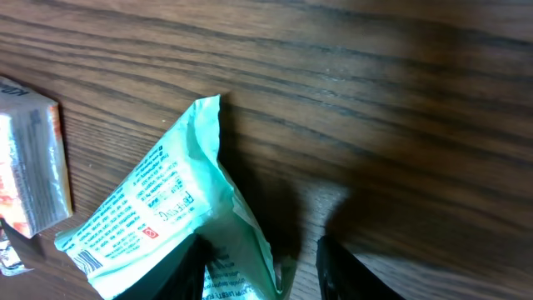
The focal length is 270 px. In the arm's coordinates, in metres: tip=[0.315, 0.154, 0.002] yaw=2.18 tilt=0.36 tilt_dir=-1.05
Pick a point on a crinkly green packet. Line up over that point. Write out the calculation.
Crinkly green packet: pixel (176, 199)
Where the gripper would land: (263, 247)
Error right in the picture ≈ -0.030 m
Error up in the picture ≈ 0.017 m
Picture right, in the arm's axes = (cos(yaw), sin(yaw)) = (cos(2.18), sin(2.18)) = (-0.572, 0.820)
Picture up, in the arm's axes = (-sin(yaw), cos(yaw)) = (-0.820, -0.572)
Move = error right × picture right + error up × picture up = -0.030 × (-0.572, 0.820) + 0.017 × (-0.820, -0.572) = (0.003, -0.034) m
Goal = tip + move = (0.315, 0.154) + (0.003, -0.034) = (0.318, 0.120) m
Distance to move = √(0.003² + (-0.034)²) = 0.034 m
Lined up already (within 0.02 m)? 0.034 ≥ 0.02, so no
